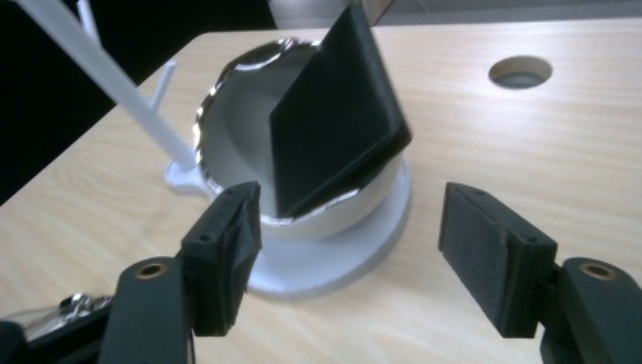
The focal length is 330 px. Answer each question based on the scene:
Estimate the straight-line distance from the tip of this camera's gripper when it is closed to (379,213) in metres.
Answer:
0.133

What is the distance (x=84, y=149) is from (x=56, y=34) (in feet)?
0.976

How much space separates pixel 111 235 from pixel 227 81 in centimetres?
22.8

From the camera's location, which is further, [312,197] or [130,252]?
[130,252]

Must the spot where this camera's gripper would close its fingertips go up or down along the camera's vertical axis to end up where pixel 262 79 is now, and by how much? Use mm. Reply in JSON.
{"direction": "up", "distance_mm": 76}

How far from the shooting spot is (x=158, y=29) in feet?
2.869

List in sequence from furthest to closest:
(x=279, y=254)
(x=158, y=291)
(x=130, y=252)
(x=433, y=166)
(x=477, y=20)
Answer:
(x=477, y=20) > (x=130, y=252) > (x=433, y=166) > (x=279, y=254) > (x=158, y=291)

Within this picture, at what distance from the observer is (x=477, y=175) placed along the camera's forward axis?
0.820 feet

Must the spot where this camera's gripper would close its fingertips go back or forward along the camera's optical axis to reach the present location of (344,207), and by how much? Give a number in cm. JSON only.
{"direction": "forward", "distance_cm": 7.1}

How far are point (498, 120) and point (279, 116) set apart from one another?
18.6cm

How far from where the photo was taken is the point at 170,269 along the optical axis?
67mm

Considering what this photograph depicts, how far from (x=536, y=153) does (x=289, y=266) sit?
20.1 centimetres

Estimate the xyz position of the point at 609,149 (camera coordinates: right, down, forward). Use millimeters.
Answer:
(203, -23, 230)

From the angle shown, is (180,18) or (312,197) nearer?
(312,197)

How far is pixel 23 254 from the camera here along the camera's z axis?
36.2 centimetres

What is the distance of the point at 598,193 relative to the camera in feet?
0.699

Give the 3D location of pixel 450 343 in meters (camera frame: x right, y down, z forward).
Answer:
(0.074, 0.092, 0.186)

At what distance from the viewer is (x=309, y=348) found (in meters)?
0.208

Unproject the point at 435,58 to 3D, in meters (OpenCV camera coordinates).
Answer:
(0.124, -0.133, 0.354)

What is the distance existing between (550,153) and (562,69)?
0.102 m

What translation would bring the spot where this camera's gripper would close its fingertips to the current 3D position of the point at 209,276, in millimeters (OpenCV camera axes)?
(-32, 14, -42)

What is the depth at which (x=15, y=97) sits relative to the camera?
0.634 meters

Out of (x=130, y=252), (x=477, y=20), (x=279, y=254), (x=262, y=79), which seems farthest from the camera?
(x=477, y=20)

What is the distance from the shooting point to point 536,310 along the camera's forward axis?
0.231 feet

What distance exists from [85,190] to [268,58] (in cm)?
33.2

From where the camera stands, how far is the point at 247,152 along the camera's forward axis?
0.240 m

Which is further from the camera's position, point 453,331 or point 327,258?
point 327,258
